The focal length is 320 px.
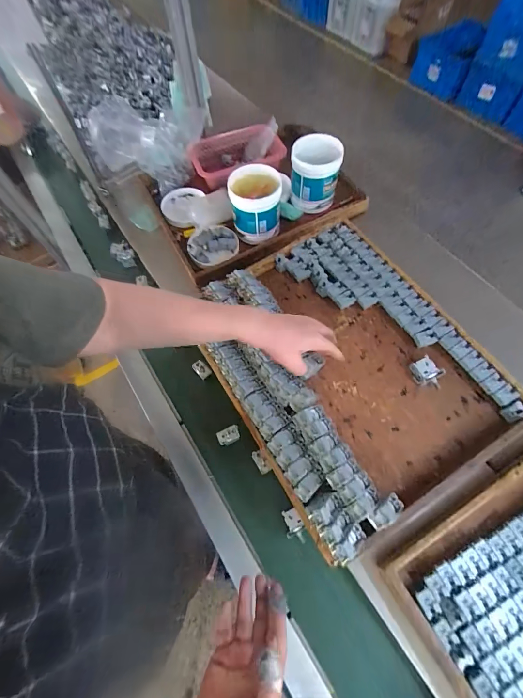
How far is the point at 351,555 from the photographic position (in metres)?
0.413

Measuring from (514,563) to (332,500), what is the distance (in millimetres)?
292

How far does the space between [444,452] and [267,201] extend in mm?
593

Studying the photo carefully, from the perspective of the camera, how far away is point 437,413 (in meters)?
0.518

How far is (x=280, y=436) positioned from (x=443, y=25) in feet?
8.179

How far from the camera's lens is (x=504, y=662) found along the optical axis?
1.390 feet

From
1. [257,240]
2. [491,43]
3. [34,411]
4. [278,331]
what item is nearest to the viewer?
[34,411]

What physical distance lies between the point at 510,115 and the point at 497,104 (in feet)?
0.353

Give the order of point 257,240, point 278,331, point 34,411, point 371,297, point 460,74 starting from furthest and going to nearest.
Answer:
point 460,74, point 257,240, point 371,297, point 278,331, point 34,411

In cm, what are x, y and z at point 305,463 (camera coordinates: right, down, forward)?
(6.7, 17.3, 48.2)

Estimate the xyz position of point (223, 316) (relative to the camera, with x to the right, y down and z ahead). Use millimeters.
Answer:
(-51, -45, 435)

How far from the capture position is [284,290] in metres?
0.660

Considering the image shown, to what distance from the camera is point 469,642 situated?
43.4cm

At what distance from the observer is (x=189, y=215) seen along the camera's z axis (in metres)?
0.855

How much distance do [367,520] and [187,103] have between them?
3.996 ft

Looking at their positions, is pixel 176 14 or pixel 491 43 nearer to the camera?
pixel 176 14

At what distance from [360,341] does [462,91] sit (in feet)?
8.030

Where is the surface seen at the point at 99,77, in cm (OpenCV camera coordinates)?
(-58.7, -98.2, 115.3)

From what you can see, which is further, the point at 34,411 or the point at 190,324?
the point at 190,324

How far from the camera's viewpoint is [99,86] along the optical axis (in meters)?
1.152

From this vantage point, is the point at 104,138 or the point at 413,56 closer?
the point at 104,138

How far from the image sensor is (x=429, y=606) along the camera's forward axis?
45.0 centimetres

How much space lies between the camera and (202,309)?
0.431 meters
